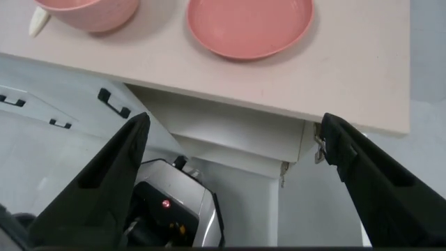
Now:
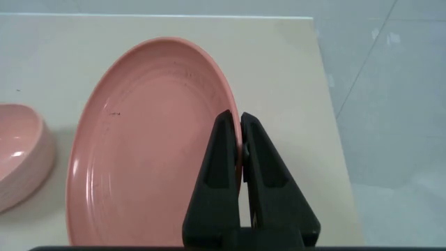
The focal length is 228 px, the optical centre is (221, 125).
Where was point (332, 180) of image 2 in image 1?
[389, 14]
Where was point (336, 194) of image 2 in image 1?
[390, 25]
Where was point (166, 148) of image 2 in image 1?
out of view
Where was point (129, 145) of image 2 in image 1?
out of view
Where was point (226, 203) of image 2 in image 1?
on the gripper
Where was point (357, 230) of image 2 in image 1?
[403, 50]
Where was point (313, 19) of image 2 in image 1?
out of view
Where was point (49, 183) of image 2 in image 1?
[136, 13]
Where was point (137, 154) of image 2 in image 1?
out of view
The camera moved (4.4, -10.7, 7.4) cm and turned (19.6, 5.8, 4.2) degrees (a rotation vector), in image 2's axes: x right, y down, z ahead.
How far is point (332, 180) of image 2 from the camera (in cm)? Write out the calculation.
In image 1: (389, 14)
Lens distortion: small
With the camera's turn undone = (389, 14) rotated by (-19.6, -5.8, -4.2) degrees = (337, 94)
Disparity in y = 94 - 180 = -86 px
Pixels from centre = 94 - 125 = -31 px
Depth = (focal length * move down - pixels from centre * move ahead) / disparity = (228 * (-10.7) - (-31) * 7.4) / (-86) = (-2439.6 - (-229.4)) / (-86) = -2210.2 / (-86) = 25.7 cm
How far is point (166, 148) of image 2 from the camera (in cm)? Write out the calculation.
In image 1: out of view, so can't triangulate
Depth ≈ 15.4 cm
